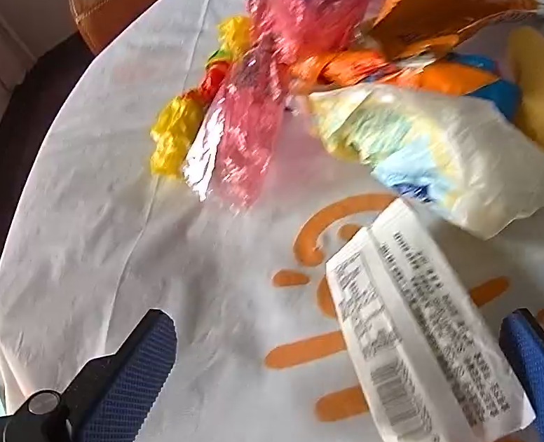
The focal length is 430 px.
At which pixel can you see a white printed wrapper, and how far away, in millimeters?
[423,347], 93 millimeters

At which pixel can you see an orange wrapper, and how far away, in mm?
[448, 18], 152 mm

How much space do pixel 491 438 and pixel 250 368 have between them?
8.0 centimetres

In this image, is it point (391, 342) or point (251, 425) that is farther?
point (251, 425)

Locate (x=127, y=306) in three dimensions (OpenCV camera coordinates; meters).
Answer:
(-0.059, 0.034, 0.166)

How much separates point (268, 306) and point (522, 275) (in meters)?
0.09

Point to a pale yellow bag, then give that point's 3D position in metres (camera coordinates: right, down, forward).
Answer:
(448, 151), at (0.048, -0.019, 0.111)

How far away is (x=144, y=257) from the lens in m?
0.18

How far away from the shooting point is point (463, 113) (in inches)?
4.36

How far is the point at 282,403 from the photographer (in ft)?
0.40

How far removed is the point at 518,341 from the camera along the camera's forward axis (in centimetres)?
8.7

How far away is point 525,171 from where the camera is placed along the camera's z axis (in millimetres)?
107

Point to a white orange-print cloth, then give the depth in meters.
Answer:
(209,438), 0.122 meters

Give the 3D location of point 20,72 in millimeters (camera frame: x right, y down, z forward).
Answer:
(-1522, -835, 2144)

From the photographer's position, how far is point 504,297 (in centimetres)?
11.8

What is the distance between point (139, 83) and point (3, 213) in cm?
176.4

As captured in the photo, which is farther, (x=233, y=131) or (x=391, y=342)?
(x=233, y=131)

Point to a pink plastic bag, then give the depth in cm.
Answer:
[294,18], 15.3 cm

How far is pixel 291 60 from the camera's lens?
0.548ft

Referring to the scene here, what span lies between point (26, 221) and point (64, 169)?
4.3cm

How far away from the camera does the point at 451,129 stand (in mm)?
110

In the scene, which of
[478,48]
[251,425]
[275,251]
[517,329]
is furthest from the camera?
[478,48]
